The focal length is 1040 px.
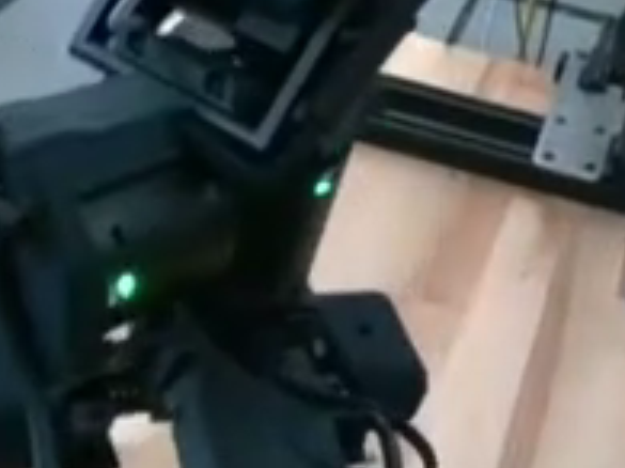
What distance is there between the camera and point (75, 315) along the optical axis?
0.287 metres

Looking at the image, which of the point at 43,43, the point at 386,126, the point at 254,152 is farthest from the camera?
the point at 43,43

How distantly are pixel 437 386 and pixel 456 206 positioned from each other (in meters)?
0.176

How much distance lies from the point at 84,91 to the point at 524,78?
606mm

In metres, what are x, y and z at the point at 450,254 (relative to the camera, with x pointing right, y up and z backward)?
(0.092, -0.014, -0.682)

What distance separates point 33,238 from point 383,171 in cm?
48.6

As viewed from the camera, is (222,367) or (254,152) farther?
(222,367)

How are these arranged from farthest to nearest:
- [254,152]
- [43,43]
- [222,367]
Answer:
[43,43]
[222,367]
[254,152]

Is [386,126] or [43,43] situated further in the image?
[43,43]

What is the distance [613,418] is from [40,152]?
404 mm

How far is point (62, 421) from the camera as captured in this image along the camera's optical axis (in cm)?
35.9

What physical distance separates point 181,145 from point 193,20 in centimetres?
4.0

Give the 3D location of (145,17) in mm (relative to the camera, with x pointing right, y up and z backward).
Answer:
(-48, 63, -325)

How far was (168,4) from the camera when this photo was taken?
1.066 ft

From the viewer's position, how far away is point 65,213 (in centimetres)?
27.9

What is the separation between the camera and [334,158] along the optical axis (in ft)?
1.086

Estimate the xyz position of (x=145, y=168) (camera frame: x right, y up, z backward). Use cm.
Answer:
(-4.4, 1.7, -29.7)

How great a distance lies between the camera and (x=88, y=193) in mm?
284

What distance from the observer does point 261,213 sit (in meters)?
0.328

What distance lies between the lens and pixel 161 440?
1.789 feet

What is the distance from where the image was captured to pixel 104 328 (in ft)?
0.958

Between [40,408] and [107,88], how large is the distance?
11.2 centimetres
